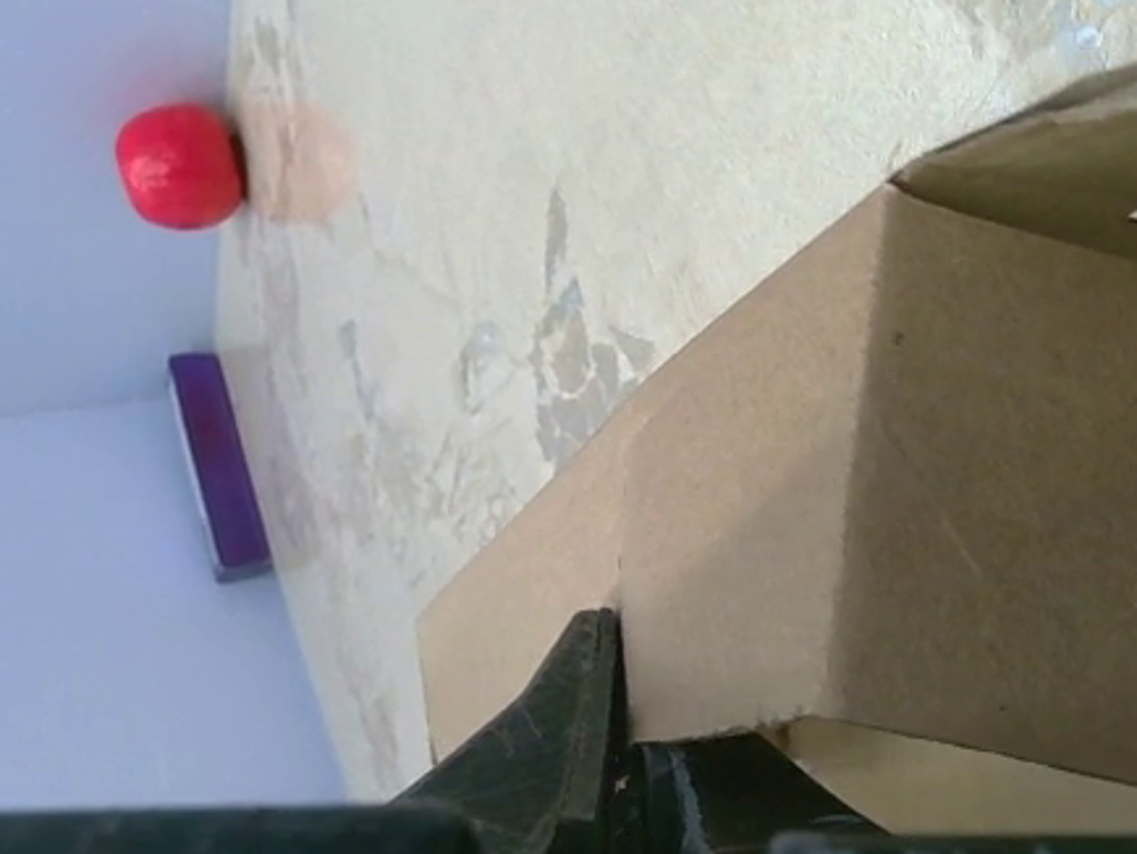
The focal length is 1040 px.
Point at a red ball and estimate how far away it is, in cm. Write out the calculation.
Location: (179, 161)
Edge pixels: (165, 105), (192, 228)
Size in the image = sqrt((192 - 165)^2 + (228 - 105)^2) = 126 px
Physical size: about 7.4 cm
Depth = focal length * physical size / size in the image = 1040 * 7.4 / 126 = 61.1 cm
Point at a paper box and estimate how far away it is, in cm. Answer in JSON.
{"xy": [960, 488], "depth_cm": 8.9}
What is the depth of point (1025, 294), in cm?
9.7
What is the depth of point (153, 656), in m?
0.80
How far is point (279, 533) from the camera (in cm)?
79.2
